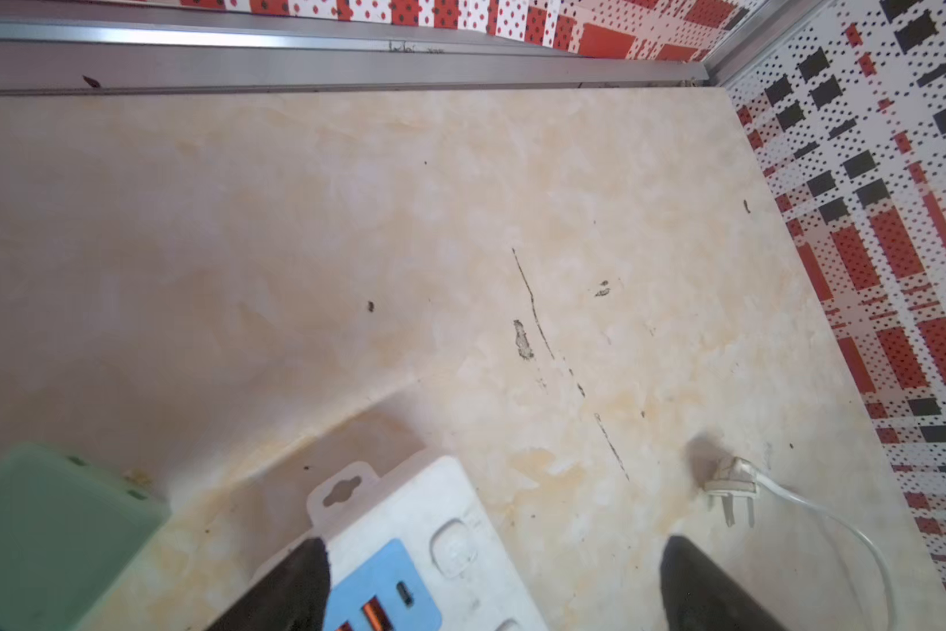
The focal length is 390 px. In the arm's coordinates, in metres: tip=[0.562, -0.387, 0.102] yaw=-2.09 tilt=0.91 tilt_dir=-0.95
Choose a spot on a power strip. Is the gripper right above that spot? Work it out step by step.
Power strip: at (435, 620)
Spot straight below the gripper: (417, 537)
Gap right in the picture ≈ 0.009 m
Gap up in the picture ≈ -0.026 m
Picture right, in the arm's axes = (cos(yaw), sin(yaw)) = (cos(-2.09), sin(-2.09)) = (-0.496, -0.868)
Picture up, in the arm's axes = (-sin(yaw), cos(yaw)) = (0.868, -0.496)
Move = gap right * picture right + gap up * picture up = 0.009 * (-0.496, -0.868) + (-0.026) * (0.868, -0.496) = (-0.027, 0.005) m
Target = tip + move = (0.562, -0.387) + (-0.027, 0.005) = (0.535, -0.382) m
Distance to move = sqrt((-0.027)^2 + 0.005^2) = 0.027 m
Lined up (within 0.02 m)? 0.027 >= 0.02, so no
